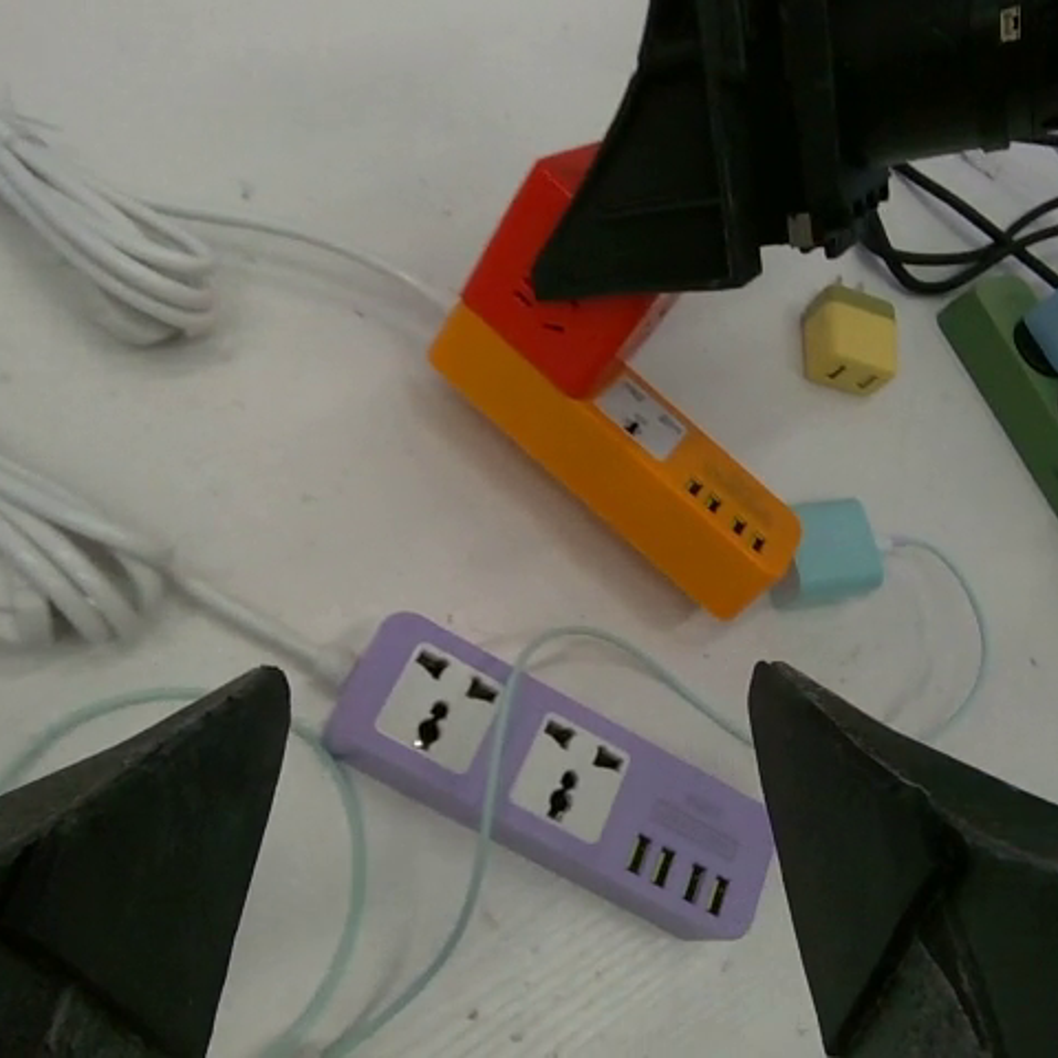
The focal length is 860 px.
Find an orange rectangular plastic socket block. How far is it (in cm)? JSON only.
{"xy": [673, 494], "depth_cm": 30.9}
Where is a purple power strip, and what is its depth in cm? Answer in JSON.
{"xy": [633, 825], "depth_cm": 28.8}
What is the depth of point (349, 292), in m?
0.365
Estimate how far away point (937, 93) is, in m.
0.219
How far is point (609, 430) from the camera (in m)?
0.309
